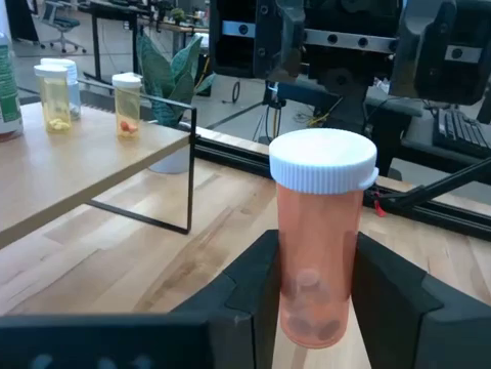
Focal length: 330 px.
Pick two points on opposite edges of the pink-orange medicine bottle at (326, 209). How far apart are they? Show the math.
Physical size: about 6.0 cm
Edge pixels: (321, 128), (335, 343)
Size in pixels = sqrt((335 - 321)^2 + (343 - 128)^2) = 215 px
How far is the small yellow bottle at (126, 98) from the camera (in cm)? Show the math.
Physical size: about 6.4 cm
Edge pixels: (126, 74), (126, 136)
Size in pixels = 136 - 74 = 62 px
Distance from the camera = focal length * physical size / size in pixels = 330 * 6.4 / 62 = 34.1 cm
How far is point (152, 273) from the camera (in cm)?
38.3
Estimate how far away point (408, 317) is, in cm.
6.2
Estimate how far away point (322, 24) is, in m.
0.22
